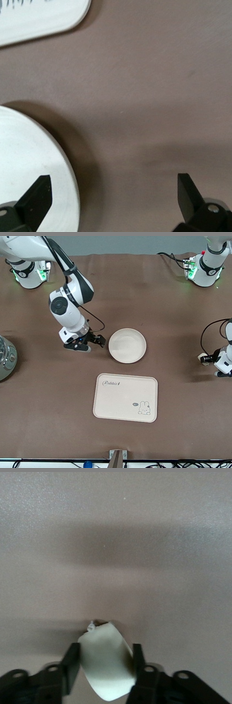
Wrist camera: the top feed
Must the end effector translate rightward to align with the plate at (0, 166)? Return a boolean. false
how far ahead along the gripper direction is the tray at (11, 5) 67 mm
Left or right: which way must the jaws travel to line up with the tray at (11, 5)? left
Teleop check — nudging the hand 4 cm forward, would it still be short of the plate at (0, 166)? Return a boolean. true
